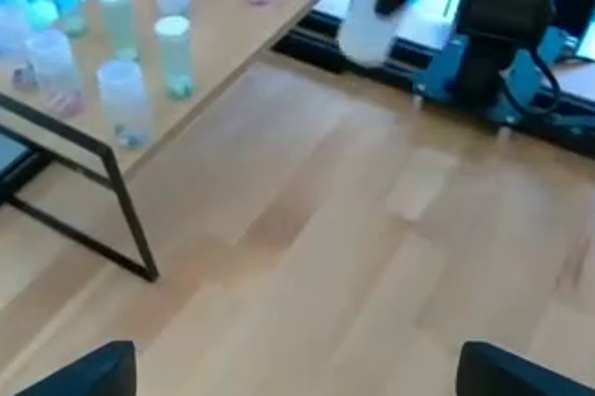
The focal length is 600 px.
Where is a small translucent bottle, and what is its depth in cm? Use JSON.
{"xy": [118, 74], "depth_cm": 43.1}
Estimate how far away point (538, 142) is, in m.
0.672
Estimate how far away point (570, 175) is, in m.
0.640
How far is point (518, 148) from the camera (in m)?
0.667
